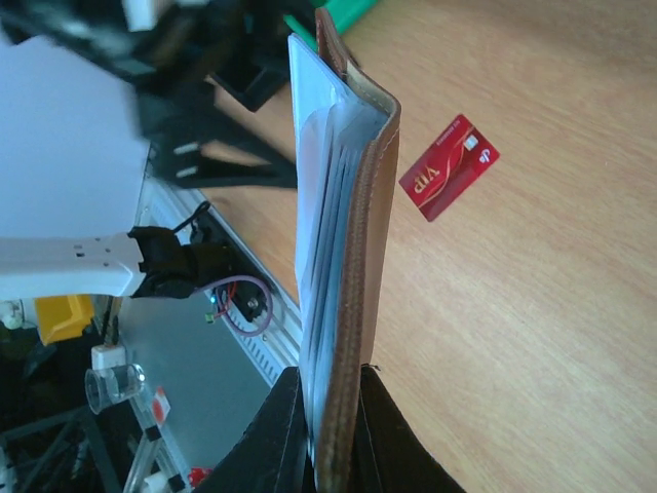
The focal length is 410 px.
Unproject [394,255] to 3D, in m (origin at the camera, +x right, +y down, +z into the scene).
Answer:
(0.069, 0.012, 0.406)

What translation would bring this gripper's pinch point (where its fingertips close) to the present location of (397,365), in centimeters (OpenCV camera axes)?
(7.3, 9.0, 31.7)

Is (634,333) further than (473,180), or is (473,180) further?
(473,180)

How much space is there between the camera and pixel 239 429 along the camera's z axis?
0.621 m

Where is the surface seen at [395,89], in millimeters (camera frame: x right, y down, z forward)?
(68, -149, 390)

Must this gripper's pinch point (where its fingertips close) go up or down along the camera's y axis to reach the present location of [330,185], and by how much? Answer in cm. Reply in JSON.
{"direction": "up", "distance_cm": 4.6}

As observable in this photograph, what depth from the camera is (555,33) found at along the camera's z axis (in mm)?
293

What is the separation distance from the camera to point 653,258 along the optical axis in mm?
264

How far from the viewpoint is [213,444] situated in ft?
2.230

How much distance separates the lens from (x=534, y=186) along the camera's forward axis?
311 mm

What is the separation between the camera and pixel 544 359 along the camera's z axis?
1.035ft

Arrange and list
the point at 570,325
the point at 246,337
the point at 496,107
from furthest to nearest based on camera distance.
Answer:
the point at 246,337, the point at 496,107, the point at 570,325

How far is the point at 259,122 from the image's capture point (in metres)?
0.537

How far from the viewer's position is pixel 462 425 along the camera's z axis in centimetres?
36.7

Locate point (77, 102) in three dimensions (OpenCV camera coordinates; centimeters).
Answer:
(-39.4, -22.4, 63.4)

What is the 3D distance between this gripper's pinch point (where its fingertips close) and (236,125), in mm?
140

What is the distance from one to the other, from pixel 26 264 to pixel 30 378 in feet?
16.384

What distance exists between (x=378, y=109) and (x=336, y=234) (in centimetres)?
3.7

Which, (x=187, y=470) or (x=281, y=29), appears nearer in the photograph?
(x=281, y=29)

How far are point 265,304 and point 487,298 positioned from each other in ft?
0.989

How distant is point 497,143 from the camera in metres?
0.328

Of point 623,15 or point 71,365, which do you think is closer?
point 623,15

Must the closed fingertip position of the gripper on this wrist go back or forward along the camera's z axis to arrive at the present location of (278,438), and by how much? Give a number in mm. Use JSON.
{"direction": "back", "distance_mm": 34}

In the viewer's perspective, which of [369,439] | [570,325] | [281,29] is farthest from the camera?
[570,325]

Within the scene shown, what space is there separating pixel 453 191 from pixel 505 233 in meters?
0.059

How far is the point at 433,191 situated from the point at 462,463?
0.830 feet

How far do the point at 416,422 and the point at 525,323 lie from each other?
6.13 inches
